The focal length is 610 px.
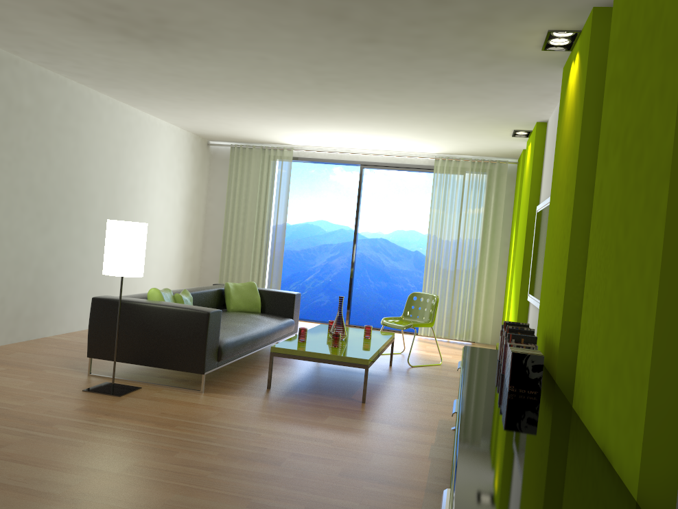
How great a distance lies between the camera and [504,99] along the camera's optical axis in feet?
17.8

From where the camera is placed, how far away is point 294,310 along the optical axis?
22.6 ft

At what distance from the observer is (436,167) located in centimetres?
874

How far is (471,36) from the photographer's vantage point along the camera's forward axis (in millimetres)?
3940

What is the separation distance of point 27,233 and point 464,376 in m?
4.52

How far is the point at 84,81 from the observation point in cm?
622

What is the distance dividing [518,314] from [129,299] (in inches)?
148

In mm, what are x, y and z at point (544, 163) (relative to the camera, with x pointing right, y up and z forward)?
(2031, 902, 6021)

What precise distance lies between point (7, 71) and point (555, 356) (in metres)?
5.08

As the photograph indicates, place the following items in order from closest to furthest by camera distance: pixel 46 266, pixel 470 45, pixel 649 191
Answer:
pixel 649 191 < pixel 470 45 < pixel 46 266

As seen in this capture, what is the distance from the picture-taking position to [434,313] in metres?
6.72

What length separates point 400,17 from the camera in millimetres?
3727

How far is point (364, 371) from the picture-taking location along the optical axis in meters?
5.99

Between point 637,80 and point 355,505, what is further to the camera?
point 355,505

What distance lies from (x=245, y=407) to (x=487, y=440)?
2.53 meters

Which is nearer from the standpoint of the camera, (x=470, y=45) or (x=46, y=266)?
(x=470, y=45)

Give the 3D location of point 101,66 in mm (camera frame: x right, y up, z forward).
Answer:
(-2171, 1717, 5551)

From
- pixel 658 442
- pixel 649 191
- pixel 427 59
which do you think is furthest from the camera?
pixel 427 59

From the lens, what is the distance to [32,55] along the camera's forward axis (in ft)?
17.7

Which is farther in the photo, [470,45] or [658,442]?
[470,45]

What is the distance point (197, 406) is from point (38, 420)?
1.01 meters

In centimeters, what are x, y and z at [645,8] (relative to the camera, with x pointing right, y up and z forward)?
(109, 87, 217)

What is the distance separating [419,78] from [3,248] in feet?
13.1
